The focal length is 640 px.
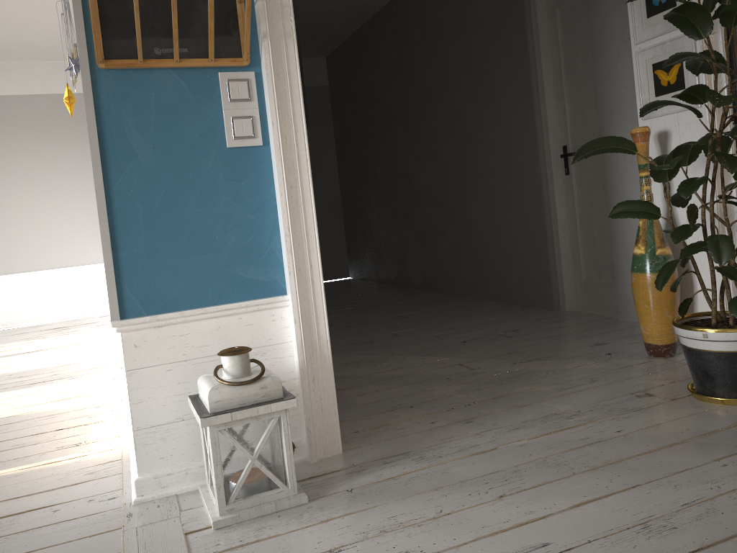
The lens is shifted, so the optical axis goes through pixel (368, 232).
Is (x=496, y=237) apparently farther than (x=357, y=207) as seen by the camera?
No

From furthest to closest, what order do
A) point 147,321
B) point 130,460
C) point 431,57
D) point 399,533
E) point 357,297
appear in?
point 357,297, point 431,57, point 130,460, point 147,321, point 399,533

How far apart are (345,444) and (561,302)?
2.67 m

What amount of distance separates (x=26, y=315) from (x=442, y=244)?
4842mm

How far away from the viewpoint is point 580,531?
1.60 meters

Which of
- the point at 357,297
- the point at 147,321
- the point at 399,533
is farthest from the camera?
the point at 357,297

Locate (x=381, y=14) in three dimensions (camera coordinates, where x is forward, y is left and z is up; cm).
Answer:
(679, -13, 233)

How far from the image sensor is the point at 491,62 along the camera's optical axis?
4.98m

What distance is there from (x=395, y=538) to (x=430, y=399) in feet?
3.88

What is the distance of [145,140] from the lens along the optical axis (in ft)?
6.86

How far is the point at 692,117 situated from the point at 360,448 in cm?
219

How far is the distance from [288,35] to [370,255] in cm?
574

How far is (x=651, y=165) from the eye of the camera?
2.56 meters

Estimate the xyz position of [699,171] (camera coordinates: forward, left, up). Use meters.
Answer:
(3.05, -1.58, 0.30)

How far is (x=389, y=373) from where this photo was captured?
336cm

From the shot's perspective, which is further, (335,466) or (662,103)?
(662,103)

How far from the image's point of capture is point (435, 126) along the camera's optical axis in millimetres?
5947

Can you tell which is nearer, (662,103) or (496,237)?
(662,103)

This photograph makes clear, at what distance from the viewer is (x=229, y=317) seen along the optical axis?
7.16 feet

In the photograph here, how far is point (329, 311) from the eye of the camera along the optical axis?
5786mm

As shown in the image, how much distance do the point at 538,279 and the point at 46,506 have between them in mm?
3560

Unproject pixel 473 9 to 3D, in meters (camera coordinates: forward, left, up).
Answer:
(5.14, -0.85, 1.81)

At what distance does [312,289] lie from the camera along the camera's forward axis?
2259mm
